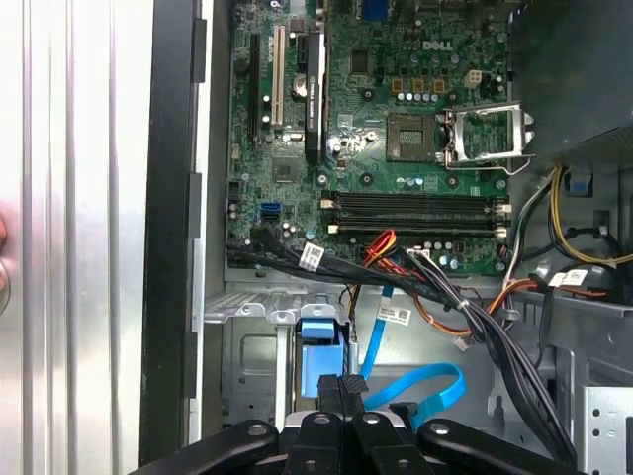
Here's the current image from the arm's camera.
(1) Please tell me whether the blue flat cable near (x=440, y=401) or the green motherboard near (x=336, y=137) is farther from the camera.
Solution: The green motherboard is the more distant one.
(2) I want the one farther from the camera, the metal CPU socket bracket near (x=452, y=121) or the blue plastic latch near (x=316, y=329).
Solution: The metal CPU socket bracket is more distant.
